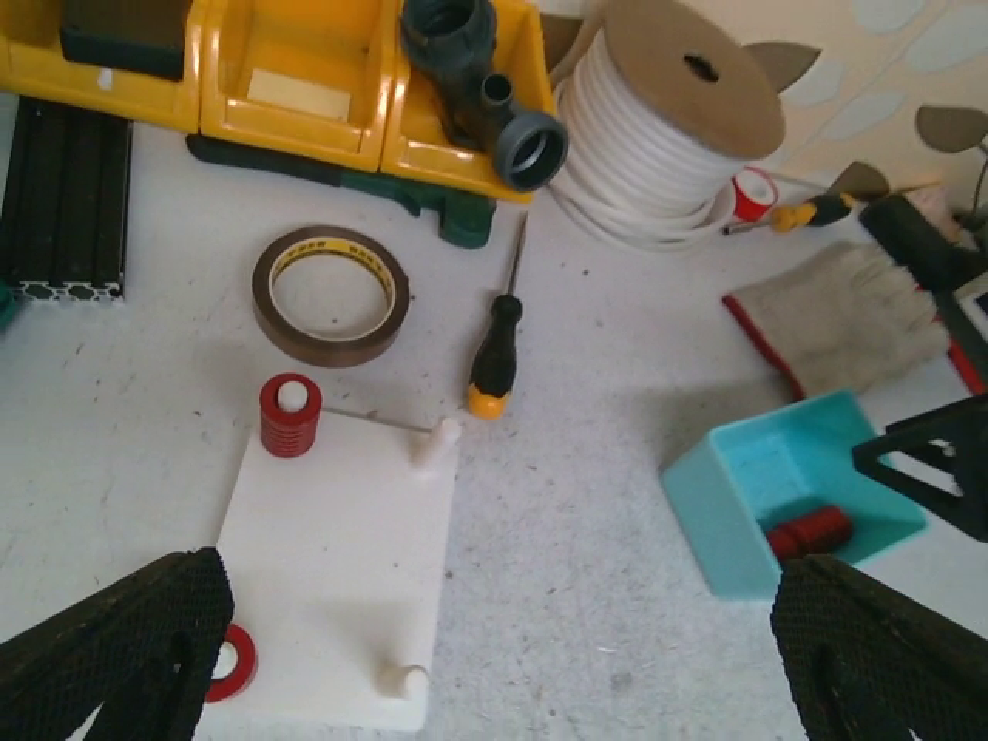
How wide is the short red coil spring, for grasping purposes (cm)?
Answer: Around 2.7 cm, I'd say.
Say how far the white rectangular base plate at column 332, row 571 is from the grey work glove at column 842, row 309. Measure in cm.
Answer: About 50.8 cm, straight-line.
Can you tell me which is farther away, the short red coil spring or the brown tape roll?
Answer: the brown tape roll
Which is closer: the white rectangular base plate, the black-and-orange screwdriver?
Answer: Pretty sure it's the white rectangular base plate.
